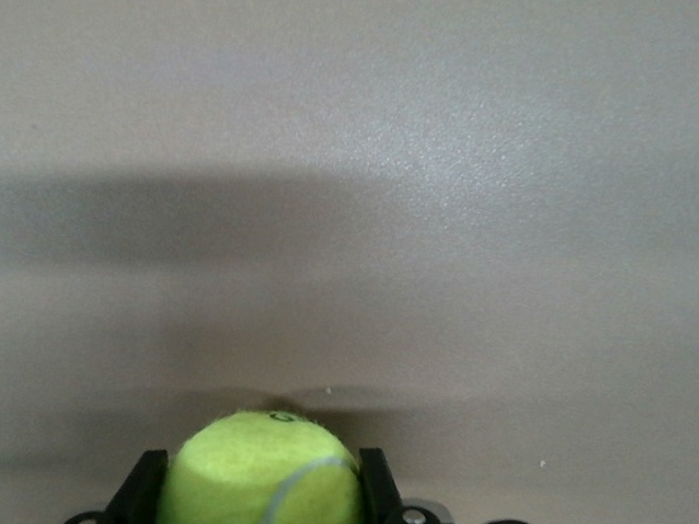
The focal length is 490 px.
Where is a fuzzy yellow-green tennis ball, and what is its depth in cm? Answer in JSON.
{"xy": [260, 506], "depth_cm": 12.4}
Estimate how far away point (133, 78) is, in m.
0.15
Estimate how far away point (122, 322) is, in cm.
16.9
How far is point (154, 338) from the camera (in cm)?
17.0
